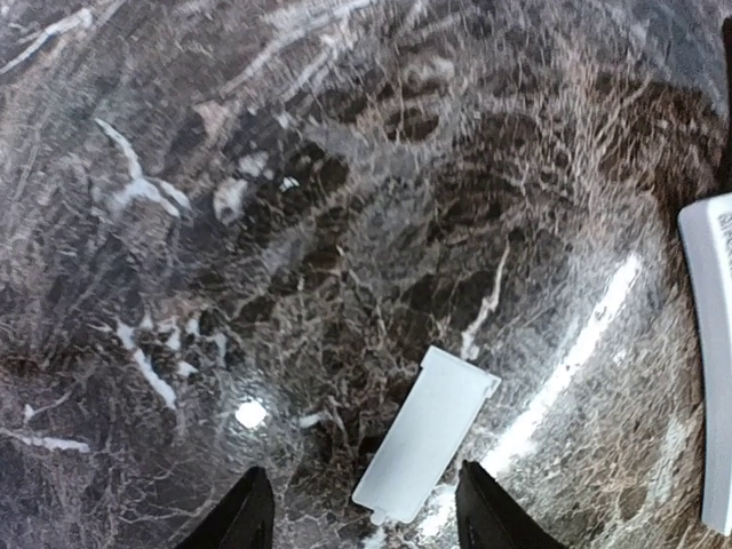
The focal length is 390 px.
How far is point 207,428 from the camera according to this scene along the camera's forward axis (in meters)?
0.13

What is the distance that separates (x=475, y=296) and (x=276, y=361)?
0.07 meters

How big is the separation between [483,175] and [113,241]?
0.14 m

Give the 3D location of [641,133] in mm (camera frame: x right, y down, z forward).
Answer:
(119, -59, 127)

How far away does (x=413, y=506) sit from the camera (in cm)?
12.1

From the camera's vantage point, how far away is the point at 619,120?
128 mm

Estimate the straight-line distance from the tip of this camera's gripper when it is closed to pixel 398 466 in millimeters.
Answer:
34

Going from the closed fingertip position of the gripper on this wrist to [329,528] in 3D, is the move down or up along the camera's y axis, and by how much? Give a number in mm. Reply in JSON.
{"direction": "down", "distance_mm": 38}

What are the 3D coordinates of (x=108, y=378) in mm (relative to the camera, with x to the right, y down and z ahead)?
(-99, 41, 132)

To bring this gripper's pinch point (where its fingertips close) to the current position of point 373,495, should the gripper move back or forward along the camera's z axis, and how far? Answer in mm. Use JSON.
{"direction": "forward", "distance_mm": 30}

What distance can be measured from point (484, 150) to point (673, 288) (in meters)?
0.10

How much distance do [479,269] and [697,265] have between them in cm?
10.1

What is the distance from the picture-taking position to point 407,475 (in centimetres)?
12.2

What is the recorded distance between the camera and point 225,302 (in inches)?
5.17

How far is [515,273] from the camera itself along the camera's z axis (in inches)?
4.96

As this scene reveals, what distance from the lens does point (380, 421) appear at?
0.12 metres

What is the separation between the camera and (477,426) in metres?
0.12

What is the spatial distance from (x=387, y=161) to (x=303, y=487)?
11.8 cm

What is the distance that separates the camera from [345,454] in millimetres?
125

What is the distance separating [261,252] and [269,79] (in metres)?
0.07

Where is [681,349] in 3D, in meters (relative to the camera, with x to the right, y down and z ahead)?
(0.131, 0.030, 0.119)

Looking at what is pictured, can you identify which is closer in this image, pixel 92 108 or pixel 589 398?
pixel 589 398

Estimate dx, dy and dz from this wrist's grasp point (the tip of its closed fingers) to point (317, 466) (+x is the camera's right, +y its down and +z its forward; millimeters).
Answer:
(-16, 12, 33)
